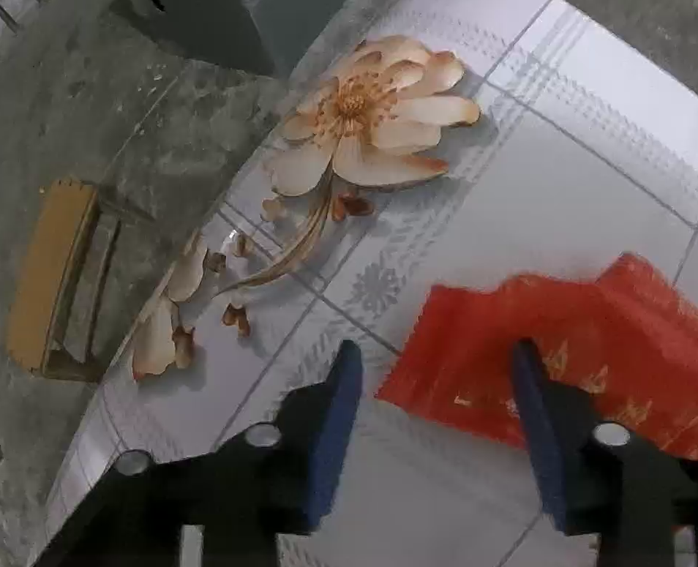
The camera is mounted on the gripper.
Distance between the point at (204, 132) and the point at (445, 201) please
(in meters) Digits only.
0.773

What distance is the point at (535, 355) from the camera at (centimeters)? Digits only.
10.1

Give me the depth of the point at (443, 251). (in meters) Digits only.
0.141

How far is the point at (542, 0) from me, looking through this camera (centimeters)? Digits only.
15.2

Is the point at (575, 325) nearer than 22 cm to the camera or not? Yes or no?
yes

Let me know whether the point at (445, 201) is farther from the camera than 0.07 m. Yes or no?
yes

